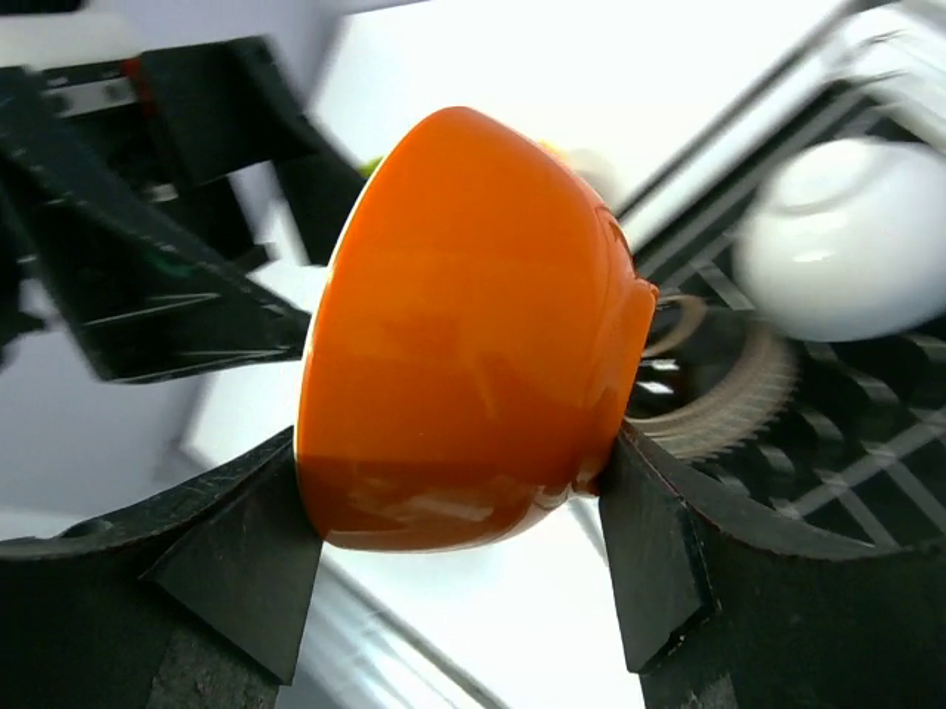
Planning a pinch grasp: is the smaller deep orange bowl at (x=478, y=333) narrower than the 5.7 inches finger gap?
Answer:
Yes
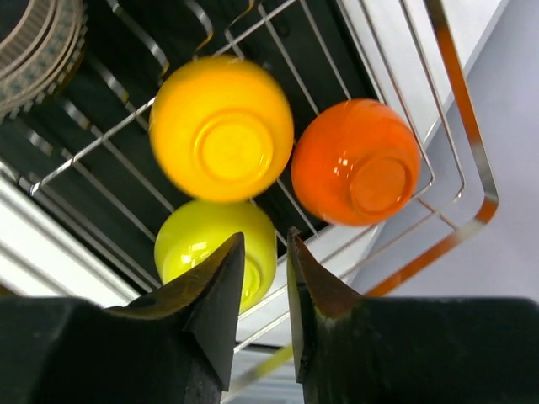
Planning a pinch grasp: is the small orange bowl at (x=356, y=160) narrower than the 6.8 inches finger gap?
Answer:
Yes
